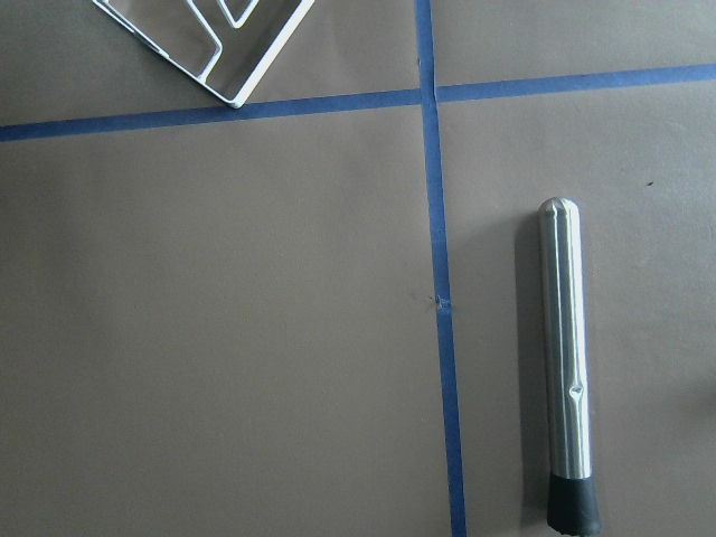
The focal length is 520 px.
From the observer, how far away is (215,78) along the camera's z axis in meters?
0.33

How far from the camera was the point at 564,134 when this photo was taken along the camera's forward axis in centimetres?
33.1

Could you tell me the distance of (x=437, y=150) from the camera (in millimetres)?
334

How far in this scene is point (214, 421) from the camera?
0.35m

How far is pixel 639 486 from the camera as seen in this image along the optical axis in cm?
34.3

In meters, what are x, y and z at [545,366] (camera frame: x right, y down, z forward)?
(0.120, 0.061, 0.334)

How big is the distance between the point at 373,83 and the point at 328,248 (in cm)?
11.0

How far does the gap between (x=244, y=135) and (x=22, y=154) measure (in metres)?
0.15

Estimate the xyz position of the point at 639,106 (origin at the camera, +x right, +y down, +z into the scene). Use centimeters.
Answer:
(17.8, -10.4, 32.9)

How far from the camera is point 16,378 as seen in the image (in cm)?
35.0

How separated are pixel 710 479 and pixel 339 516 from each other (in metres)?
0.25

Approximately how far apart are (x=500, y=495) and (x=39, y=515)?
0.31 meters

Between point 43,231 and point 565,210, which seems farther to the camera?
point 43,231

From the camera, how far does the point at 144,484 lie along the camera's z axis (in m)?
0.35

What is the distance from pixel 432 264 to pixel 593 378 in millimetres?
129

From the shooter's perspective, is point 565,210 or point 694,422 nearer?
point 565,210

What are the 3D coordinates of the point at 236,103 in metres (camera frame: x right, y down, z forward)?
(-0.078, -0.107, 0.331)

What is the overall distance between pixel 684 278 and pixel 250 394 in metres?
0.29

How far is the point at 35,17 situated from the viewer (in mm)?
335

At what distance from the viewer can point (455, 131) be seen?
333 mm

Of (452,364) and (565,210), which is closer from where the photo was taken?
(565,210)
